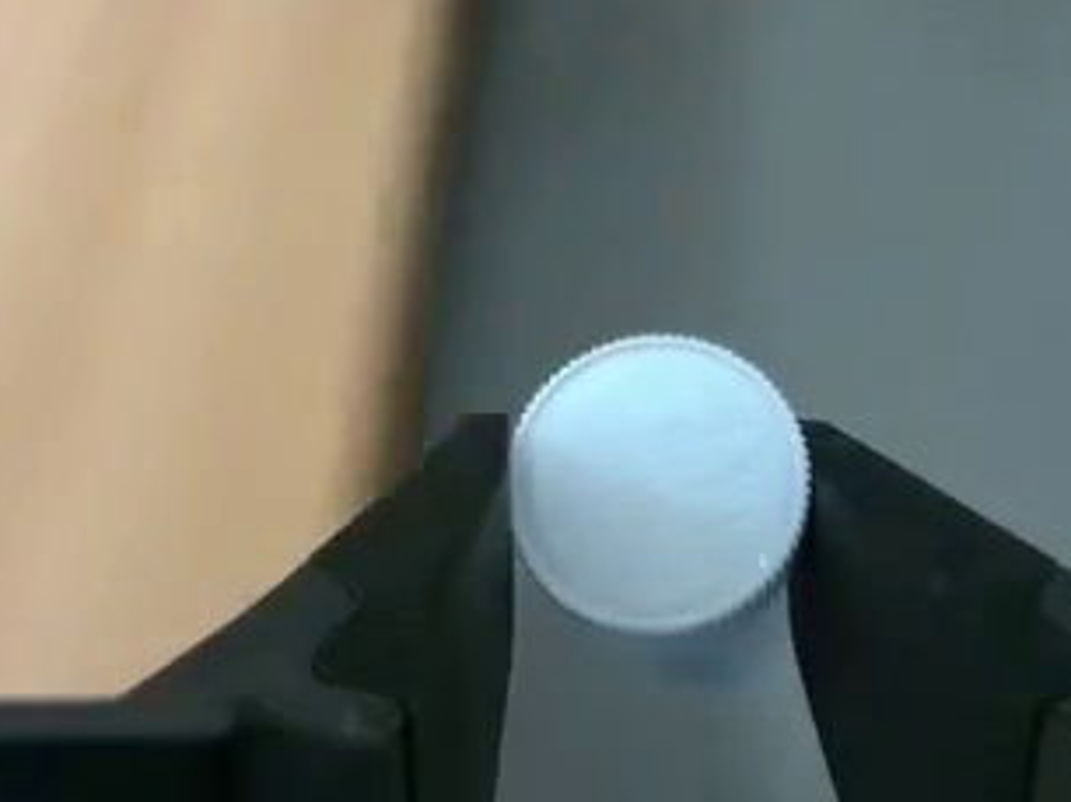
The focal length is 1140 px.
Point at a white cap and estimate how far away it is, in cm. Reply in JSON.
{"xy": [656, 436], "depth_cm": 9.6}
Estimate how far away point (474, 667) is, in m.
0.079
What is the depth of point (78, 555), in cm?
17.5
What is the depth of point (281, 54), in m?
0.217
